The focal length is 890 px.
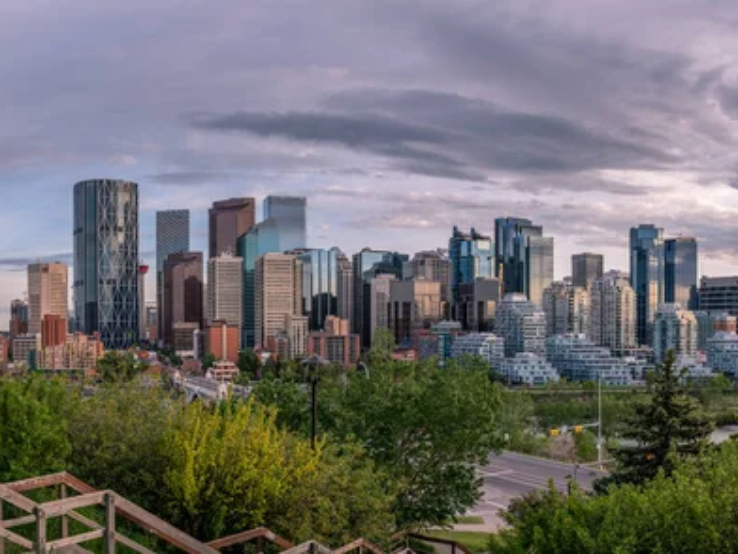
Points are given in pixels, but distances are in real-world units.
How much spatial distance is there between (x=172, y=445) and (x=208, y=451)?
32.7 inches

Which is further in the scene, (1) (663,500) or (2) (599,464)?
(2) (599,464)

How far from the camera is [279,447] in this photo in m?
12.2

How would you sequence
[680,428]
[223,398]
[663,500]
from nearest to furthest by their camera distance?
[663,500] → [223,398] → [680,428]

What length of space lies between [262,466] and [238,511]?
635 millimetres

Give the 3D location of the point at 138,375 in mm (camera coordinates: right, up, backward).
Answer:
(-4301, -1845, -16506)

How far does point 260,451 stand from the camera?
11.6 metres

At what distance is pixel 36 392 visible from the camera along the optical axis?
14.3 meters

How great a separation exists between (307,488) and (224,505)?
115 cm

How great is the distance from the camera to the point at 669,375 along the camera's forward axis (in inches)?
989

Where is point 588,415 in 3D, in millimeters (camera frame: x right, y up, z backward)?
(16418, -10369, -66347)

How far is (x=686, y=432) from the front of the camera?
79.9 feet

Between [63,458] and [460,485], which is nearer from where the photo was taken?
[63,458]

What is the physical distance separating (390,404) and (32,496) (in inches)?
339

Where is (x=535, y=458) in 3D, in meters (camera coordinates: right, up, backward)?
(8.41, -9.18, -44.74)

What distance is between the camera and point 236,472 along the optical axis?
1131 centimetres

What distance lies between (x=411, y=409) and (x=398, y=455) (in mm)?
1083

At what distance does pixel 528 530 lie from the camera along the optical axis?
12.5 metres

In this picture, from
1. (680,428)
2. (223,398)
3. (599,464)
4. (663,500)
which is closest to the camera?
(663,500)

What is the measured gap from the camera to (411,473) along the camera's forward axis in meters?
18.7

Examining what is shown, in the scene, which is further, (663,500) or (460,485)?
(460,485)

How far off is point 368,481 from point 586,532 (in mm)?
3941

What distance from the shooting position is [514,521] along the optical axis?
12918mm
